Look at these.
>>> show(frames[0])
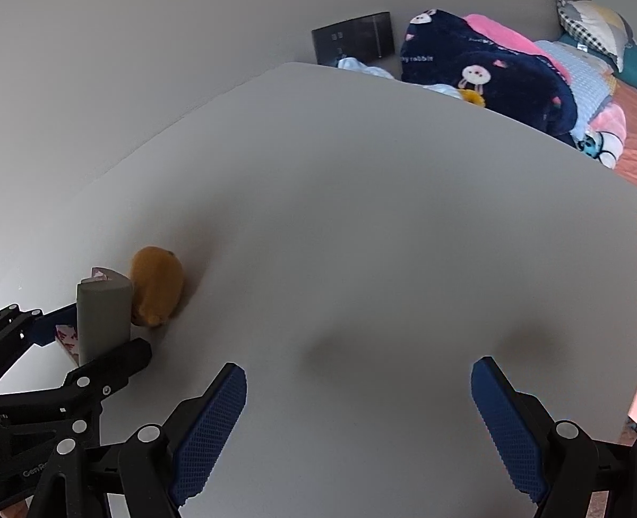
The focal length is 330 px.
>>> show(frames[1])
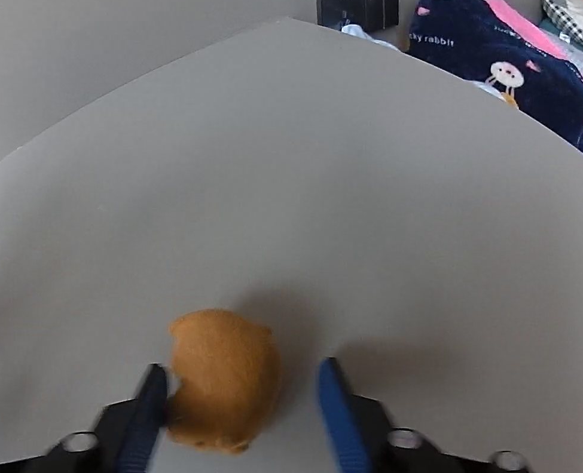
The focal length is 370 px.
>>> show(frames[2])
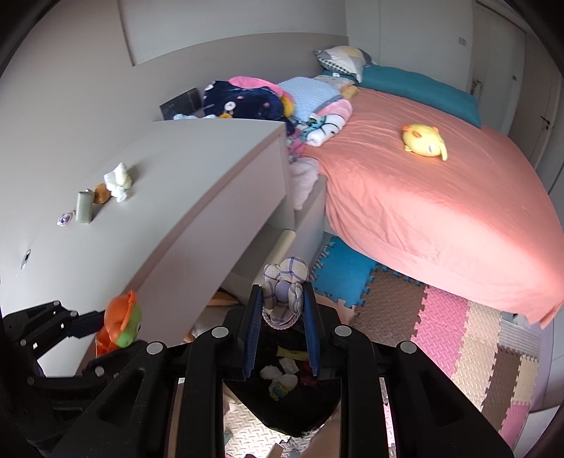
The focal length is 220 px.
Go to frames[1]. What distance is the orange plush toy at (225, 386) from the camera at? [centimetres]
approx. 9.7 cm
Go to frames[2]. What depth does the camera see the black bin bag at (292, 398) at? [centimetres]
approx. 63.5 cm
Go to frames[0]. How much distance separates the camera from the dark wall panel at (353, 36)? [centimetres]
approx. 44.6 cm
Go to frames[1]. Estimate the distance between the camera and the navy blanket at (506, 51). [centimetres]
approx. 37.1 cm
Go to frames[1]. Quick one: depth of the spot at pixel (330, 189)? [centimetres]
approx. 18.4 cm
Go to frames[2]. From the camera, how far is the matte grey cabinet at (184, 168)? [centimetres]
approx. 31.1 cm
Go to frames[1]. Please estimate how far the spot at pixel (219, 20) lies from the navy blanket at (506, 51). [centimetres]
approx. 35.1 cm
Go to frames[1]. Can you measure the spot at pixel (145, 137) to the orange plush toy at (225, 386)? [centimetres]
approx. 18.4 cm
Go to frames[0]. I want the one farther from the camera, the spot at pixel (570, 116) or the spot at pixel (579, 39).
the spot at pixel (579, 39)
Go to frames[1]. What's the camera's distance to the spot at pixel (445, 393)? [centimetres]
approx. 11.9 cm
